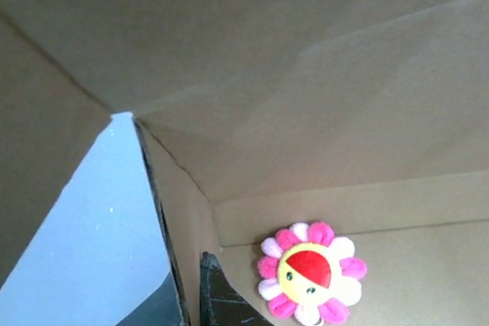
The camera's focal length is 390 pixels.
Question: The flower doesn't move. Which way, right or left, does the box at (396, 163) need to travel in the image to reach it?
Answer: left

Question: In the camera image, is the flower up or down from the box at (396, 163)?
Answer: down

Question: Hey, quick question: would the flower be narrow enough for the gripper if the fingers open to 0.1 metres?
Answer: yes

